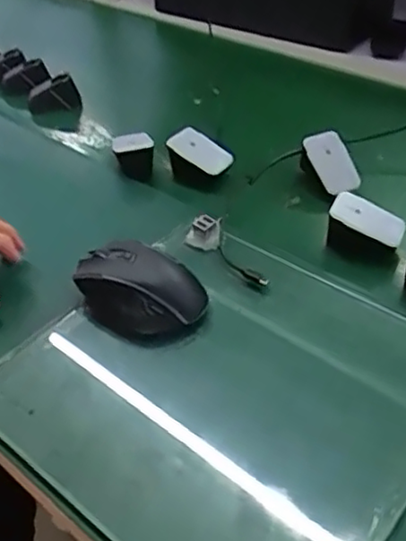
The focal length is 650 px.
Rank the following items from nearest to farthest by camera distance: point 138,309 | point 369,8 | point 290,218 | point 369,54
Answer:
point 138,309 < point 290,218 < point 369,54 < point 369,8

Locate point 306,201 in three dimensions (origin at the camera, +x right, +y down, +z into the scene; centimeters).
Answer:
(10.7, -7.1, 66.6)

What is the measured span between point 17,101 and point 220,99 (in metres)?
0.33

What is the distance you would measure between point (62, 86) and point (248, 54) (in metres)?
0.34

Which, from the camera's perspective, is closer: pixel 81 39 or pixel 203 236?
pixel 203 236

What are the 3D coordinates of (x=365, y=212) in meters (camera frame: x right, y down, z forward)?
(0.151, -0.054, 0.601)

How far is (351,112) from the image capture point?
0.95 meters

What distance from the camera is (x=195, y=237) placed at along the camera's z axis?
612 mm

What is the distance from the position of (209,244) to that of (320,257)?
10.8 centimetres

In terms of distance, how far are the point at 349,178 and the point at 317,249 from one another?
100 millimetres

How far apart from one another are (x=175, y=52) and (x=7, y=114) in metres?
0.39

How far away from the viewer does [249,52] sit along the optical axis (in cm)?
105.4

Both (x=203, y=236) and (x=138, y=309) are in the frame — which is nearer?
(x=138, y=309)

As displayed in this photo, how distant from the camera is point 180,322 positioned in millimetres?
519

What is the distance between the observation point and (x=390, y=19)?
1.08m

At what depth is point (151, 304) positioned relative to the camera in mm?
518

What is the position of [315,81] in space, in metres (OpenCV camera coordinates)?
(0.175, -0.294, 0.988)

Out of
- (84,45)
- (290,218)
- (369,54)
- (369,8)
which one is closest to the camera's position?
(290,218)

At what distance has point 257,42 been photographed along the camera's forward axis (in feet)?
3.43

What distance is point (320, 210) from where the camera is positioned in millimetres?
651

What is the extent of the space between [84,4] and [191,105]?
397 millimetres

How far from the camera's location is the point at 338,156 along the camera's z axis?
2.225 ft

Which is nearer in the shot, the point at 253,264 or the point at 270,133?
the point at 253,264
